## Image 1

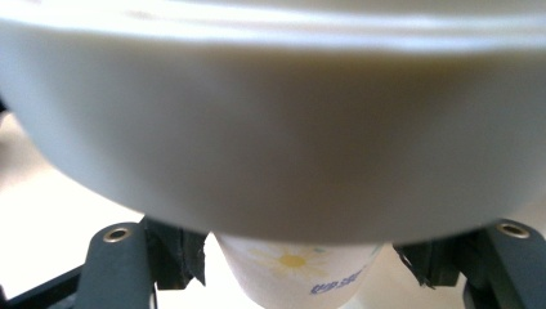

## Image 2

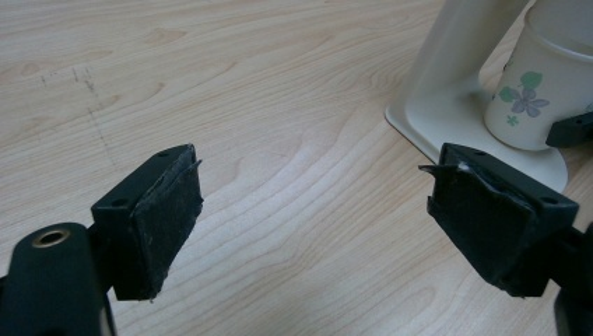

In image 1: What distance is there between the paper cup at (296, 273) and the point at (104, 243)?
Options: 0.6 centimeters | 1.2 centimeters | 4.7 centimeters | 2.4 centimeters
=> 4.7 centimeters
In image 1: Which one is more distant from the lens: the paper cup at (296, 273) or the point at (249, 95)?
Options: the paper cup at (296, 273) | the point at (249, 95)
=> the paper cup at (296, 273)
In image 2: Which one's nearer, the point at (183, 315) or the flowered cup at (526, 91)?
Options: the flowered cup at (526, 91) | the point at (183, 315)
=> the point at (183, 315)
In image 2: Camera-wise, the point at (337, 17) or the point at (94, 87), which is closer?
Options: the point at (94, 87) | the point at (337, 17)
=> the point at (94, 87)
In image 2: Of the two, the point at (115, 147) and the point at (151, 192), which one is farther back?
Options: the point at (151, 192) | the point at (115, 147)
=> the point at (115, 147)
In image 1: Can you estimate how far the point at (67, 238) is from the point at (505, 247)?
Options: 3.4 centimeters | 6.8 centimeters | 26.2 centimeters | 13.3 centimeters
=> 26.2 centimeters
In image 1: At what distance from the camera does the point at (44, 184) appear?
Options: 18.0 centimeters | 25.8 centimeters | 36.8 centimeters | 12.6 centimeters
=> 25.8 centimeters
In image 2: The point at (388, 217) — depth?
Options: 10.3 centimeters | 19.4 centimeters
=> 19.4 centimeters
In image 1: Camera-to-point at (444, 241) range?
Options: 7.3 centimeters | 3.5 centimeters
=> 7.3 centimeters
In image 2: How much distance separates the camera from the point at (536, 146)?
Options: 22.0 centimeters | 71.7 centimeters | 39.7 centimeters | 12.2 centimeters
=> 22.0 centimeters
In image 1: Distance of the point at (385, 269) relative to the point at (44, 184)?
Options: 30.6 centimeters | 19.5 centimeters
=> 30.6 centimeters
